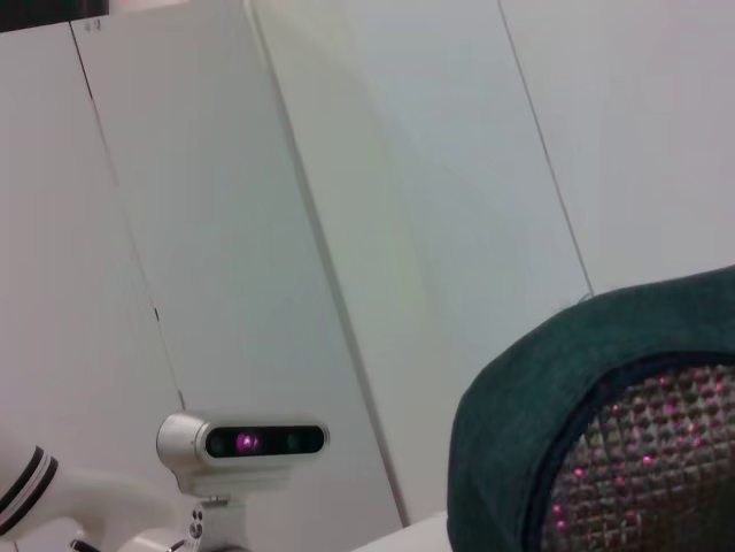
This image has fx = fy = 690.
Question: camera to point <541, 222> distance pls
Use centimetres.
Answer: 74.4

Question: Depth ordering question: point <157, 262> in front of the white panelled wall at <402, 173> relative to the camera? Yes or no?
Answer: No.

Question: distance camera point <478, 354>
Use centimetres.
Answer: 95.4

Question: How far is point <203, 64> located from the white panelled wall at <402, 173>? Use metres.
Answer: 0.638

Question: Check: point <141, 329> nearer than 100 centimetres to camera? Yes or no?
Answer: No.

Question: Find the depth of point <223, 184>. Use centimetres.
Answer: 142.1

